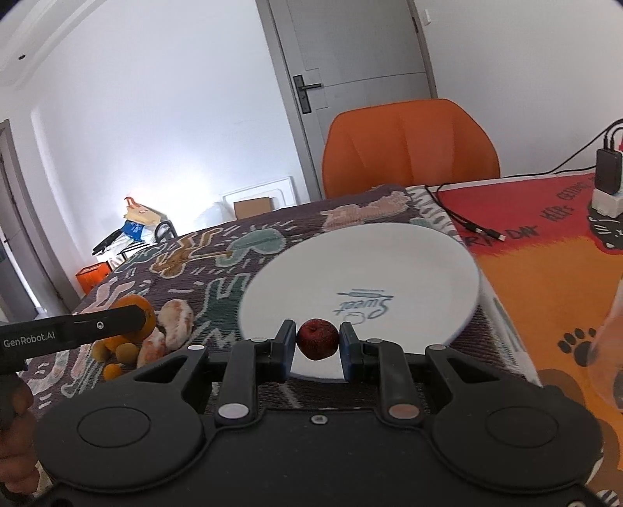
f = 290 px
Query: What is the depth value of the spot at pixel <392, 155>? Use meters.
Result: Looks like 0.735 meters.
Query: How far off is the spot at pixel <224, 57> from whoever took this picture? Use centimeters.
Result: It's 135.4 centimeters away.
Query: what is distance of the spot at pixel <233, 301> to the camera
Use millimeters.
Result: I'd estimate 321 millimeters.
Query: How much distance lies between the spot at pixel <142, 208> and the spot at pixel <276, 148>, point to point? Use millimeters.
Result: Approximately 1058 millimeters.
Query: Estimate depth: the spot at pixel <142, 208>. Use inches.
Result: 69.9 inches or so.
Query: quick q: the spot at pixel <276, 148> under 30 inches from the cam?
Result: no
